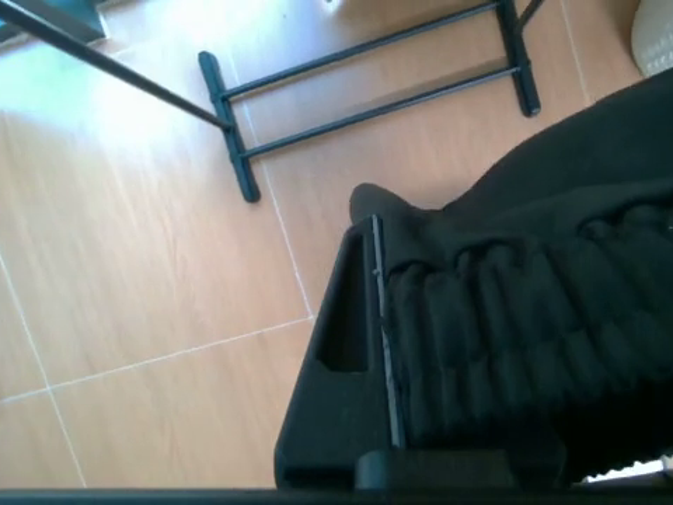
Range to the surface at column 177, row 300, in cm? Around 126.2 centimetres.
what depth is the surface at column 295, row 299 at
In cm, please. Around 123.2 centimetres.
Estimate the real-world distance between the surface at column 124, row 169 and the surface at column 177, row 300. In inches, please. About 15.0 inches.
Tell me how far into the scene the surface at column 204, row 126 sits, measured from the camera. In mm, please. I'd estimate 1218 millimetres.
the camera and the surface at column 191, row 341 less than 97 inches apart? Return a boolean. True
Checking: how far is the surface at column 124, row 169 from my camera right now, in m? I'd estimate 1.250 metres.
